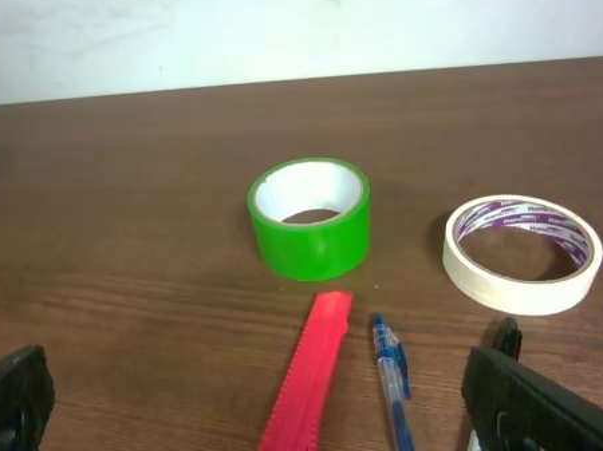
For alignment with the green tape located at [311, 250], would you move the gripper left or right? Right.
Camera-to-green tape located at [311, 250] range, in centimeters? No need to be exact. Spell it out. Thirty centimetres.
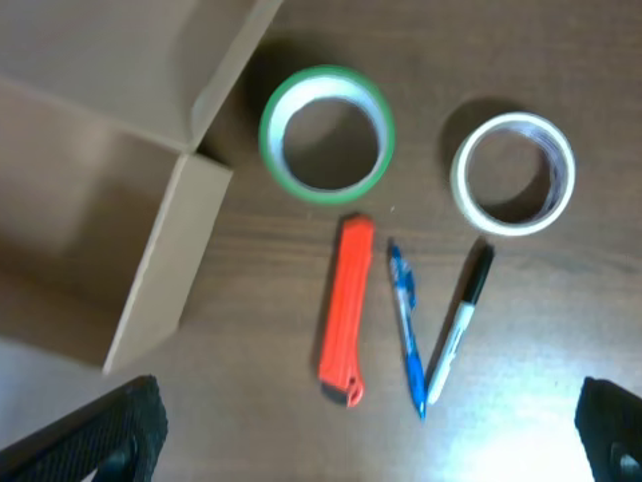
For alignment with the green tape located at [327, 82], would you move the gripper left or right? Left.
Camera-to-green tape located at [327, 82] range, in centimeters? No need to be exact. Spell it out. Thirty centimetres.
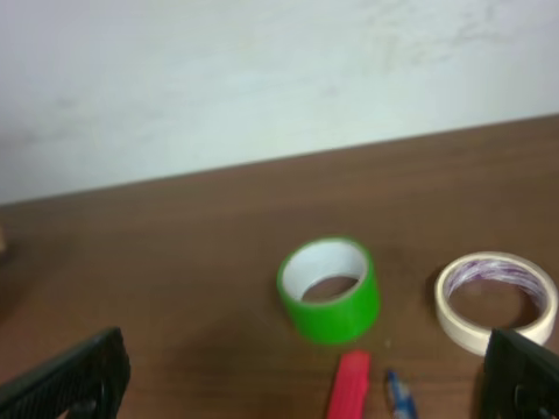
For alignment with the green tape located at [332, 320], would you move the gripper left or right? Right.
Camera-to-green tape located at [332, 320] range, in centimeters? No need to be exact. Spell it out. Thirty-two centimetres.
